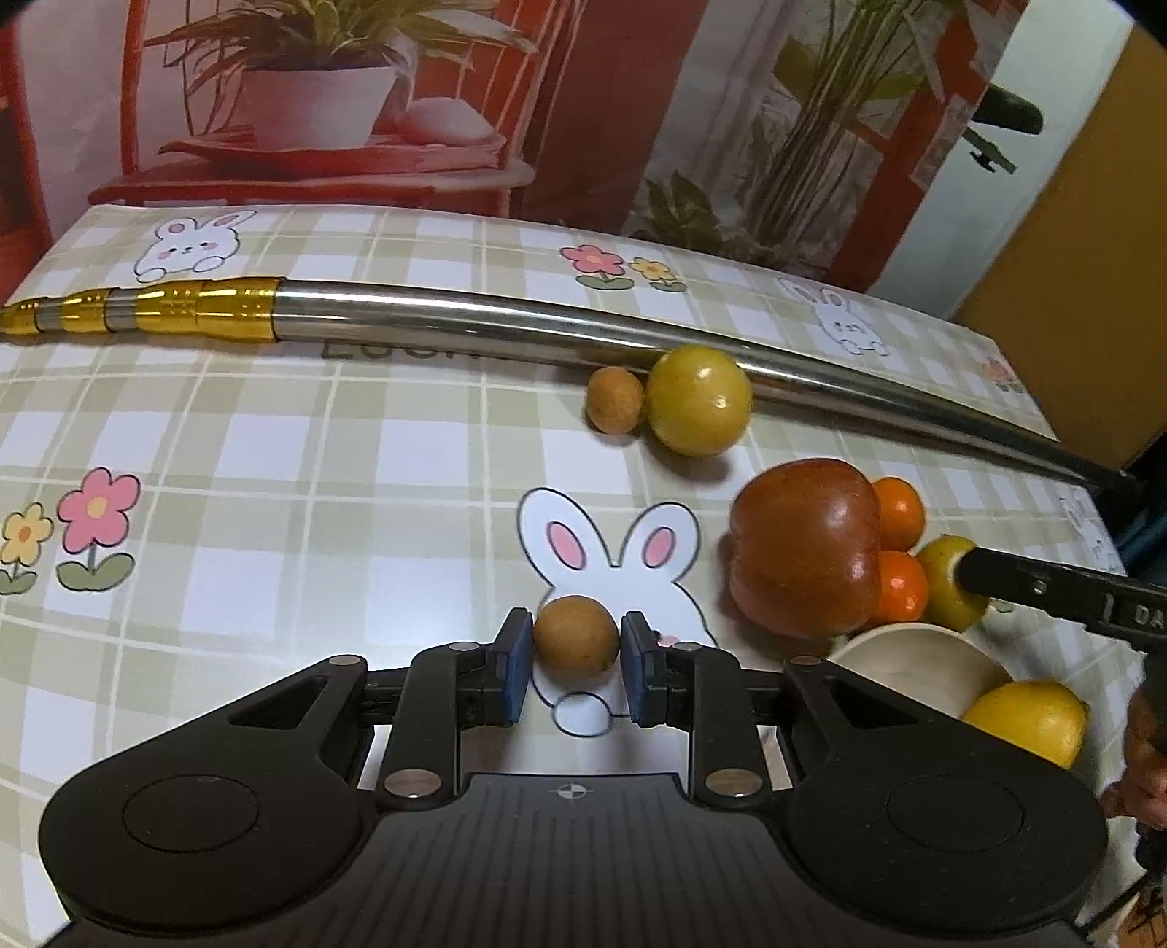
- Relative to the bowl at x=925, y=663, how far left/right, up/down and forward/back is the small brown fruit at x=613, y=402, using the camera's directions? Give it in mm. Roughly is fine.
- Left 134 mm, up 110 mm, forward 36 mm.
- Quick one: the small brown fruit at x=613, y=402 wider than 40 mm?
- No.
